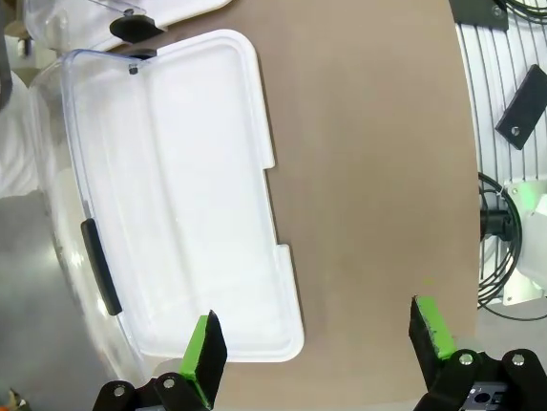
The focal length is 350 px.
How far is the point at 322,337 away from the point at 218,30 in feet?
1.457

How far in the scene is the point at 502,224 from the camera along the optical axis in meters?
0.496

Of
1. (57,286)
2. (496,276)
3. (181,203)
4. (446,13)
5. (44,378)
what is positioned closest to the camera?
(446,13)

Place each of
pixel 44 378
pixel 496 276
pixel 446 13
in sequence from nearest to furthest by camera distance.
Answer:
pixel 446 13, pixel 496 276, pixel 44 378

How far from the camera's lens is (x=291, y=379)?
512 mm

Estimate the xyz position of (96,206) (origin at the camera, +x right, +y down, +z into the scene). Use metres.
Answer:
(-0.280, 0.001, 0.500)

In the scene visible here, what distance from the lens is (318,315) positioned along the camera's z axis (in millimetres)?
475

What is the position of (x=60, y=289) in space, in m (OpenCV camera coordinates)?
(-1.201, 0.461, 1.652)

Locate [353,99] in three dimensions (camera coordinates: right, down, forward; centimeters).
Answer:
(9.7, -12.9, 40.0)

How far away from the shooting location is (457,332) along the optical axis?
0.441 metres

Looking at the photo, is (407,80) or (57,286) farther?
(57,286)

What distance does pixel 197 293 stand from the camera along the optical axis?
49.5 centimetres

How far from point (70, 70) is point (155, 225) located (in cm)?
26.7

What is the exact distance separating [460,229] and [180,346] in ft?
1.495

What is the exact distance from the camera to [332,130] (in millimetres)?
413

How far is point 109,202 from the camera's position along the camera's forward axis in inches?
19.46

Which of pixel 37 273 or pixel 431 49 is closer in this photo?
pixel 431 49

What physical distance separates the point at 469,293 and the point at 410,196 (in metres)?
0.172

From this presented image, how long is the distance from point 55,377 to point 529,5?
9.628 ft

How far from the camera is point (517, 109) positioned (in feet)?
1.519

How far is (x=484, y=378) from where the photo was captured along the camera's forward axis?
0.276ft

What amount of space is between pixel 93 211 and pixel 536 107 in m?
0.658

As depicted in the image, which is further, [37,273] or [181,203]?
[37,273]
